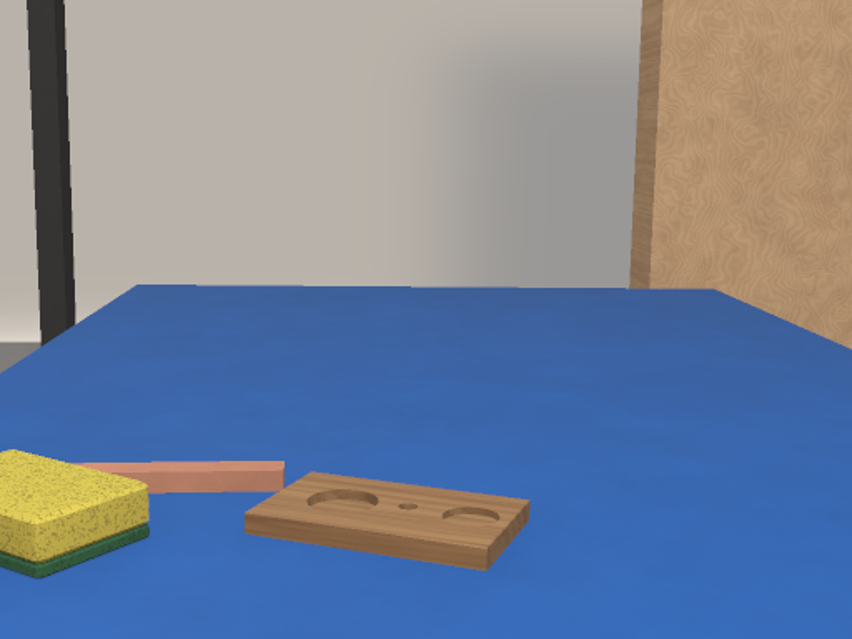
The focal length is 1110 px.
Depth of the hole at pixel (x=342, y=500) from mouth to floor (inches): 0.2
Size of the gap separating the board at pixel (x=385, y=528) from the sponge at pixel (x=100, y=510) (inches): 1.7
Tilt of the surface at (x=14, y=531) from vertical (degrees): 0
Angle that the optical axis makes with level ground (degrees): 9
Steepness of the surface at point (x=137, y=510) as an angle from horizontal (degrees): 90
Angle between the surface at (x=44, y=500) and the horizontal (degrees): 0
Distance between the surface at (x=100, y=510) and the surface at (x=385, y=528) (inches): 4.8
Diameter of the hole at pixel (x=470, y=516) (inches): 1.0
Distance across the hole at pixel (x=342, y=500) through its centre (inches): 1.3
